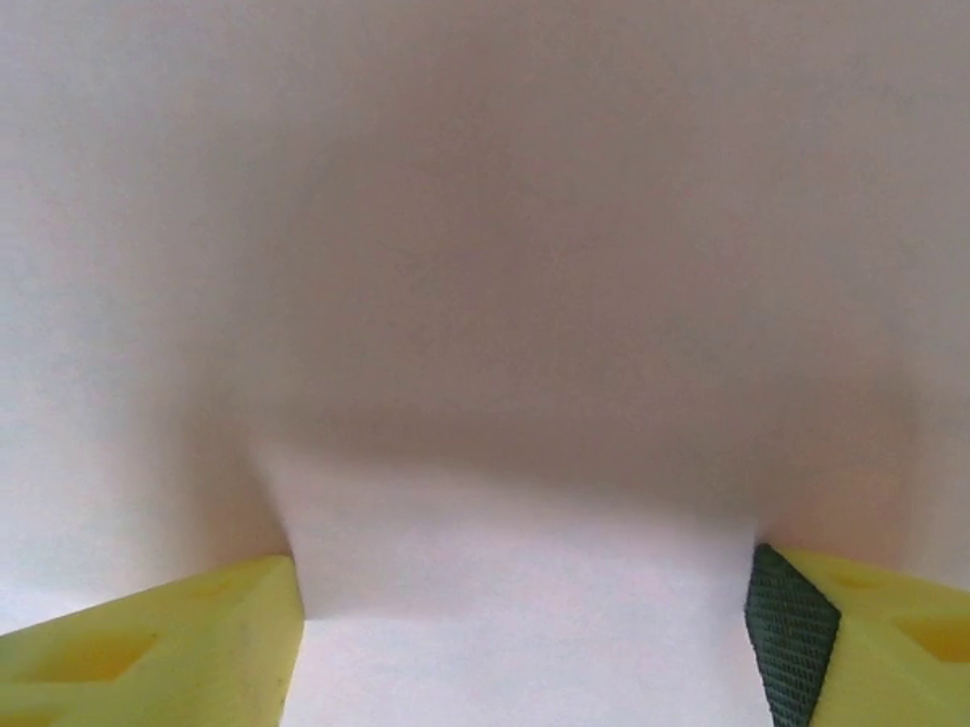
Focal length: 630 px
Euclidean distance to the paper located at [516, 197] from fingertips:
5.6 cm
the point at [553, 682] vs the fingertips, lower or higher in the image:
lower
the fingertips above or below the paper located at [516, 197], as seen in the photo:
below
